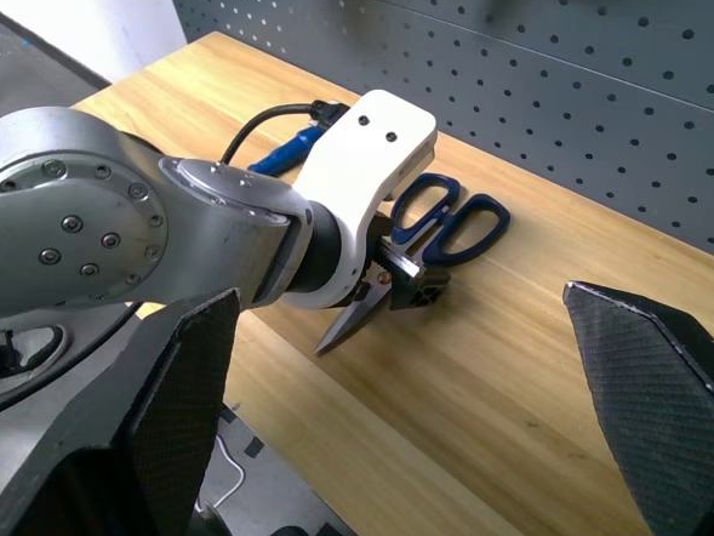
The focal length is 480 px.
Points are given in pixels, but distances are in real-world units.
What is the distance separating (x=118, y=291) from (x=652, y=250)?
35.2 centimetres

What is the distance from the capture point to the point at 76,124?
0.508ft

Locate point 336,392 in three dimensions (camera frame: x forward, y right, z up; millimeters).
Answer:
(303, -13, -79)

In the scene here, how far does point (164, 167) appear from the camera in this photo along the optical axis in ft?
0.574

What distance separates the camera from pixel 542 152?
39.6cm

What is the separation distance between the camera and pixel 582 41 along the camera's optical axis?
0.315 metres

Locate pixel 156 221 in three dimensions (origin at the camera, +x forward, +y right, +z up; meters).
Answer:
(0.169, -0.071, 0.017)

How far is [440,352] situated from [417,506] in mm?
94

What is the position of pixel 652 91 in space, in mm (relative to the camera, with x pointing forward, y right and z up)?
(306, 193, 115)

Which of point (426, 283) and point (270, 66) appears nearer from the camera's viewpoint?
point (426, 283)

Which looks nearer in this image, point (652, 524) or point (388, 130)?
point (652, 524)

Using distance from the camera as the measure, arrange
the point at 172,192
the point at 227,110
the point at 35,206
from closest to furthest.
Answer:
1. the point at 35,206
2. the point at 172,192
3. the point at 227,110

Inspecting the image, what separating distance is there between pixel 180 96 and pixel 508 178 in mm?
361

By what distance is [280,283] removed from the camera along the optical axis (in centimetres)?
22.6

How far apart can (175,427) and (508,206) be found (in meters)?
0.358

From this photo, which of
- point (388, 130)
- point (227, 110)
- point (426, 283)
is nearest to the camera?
point (388, 130)

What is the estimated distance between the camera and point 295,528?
34.25 inches

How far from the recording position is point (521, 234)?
0.366 metres

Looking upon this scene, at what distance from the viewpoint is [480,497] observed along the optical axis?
261 mm

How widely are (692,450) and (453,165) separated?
0.377 m

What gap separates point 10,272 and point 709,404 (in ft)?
0.572

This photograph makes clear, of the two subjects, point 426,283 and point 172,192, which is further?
point 426,283

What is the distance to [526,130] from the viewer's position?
15.50 inches
